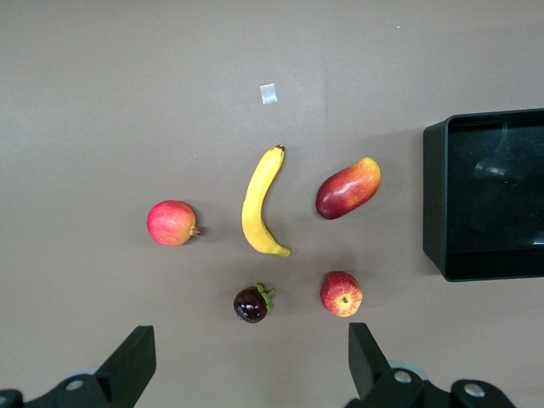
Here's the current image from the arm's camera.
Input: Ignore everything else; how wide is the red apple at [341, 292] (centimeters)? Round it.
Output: ~7 cm
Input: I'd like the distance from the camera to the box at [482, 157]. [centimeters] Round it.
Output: ~54 cm
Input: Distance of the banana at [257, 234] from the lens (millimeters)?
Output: ~552 mm
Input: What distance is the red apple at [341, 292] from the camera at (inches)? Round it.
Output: ~21 in
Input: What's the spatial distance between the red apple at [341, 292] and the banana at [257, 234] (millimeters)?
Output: ~166 mm
